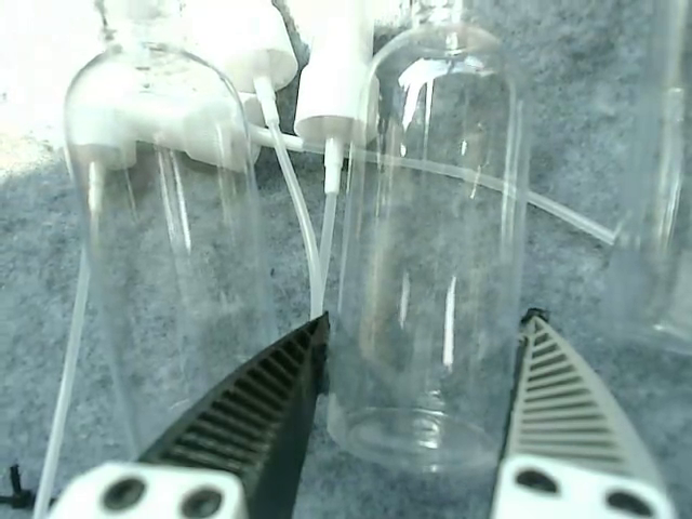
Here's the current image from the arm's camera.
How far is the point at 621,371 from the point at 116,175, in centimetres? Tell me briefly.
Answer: Close to 16 cm.
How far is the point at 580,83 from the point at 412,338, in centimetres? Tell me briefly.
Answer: Close to 8 cm.
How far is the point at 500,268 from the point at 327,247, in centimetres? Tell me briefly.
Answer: Close to 5 cm.
